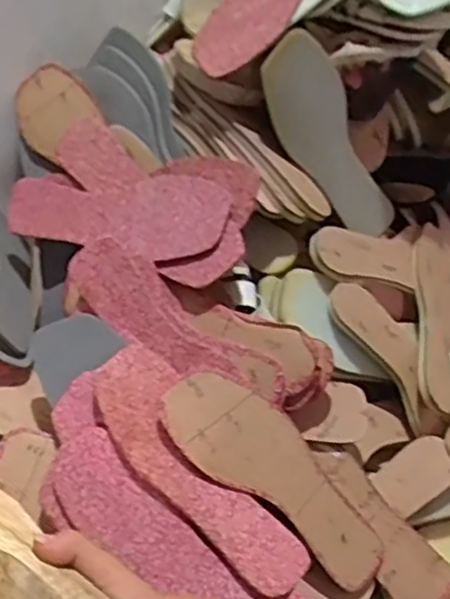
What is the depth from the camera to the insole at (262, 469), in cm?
60.5
